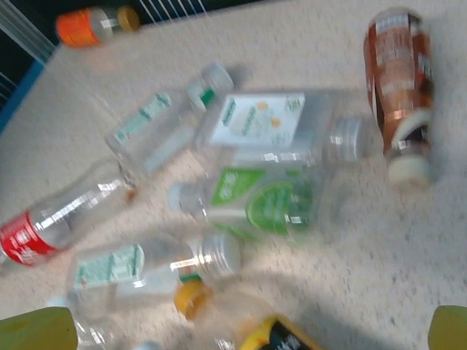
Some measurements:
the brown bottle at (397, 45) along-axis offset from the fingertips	26.7 centimetres.
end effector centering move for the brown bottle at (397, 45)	13.0 centimetres to the right, then 5.1 centimetres up.
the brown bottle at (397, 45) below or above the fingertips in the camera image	Above.
